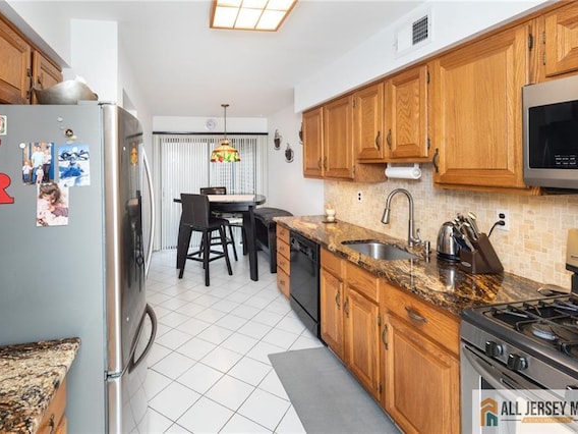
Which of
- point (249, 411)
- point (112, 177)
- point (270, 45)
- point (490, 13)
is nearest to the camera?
point (112, 177)

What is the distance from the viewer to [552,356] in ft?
3.50

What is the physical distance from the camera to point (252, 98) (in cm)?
510

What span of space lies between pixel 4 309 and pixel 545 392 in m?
1.83

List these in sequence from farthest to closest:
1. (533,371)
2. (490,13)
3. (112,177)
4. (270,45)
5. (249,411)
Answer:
(270,45)
(249,411)
(490,13)
(112,177)
(533,371)

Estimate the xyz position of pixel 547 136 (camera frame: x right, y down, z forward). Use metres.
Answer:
(1.01, -0.32, 1.44)

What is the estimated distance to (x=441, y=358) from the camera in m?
1.53

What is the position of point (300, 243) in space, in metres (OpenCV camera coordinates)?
(0.10, 0.24, 3.23)

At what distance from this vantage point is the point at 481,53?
175 centimetres

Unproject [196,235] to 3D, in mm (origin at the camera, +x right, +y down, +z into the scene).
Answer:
(-1868, 381, 7185)

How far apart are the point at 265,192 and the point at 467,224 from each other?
5.56 meters

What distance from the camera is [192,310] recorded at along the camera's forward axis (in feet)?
12.3

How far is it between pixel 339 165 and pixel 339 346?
1.58 m

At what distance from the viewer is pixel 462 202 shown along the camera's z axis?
7.40 feet

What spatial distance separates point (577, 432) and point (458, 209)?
147 cm

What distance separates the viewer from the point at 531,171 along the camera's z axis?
1.50 metres

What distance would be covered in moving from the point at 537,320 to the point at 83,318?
1.68 meters

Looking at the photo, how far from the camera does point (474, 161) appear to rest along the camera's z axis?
181 cm

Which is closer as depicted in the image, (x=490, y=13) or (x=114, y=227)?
(x=114, y=227)

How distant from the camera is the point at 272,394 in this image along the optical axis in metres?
2.32

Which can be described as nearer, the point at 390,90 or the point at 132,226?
the point at 132,226

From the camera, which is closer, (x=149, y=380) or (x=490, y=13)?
(x=490, y=13)

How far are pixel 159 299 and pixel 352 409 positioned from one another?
266 cm
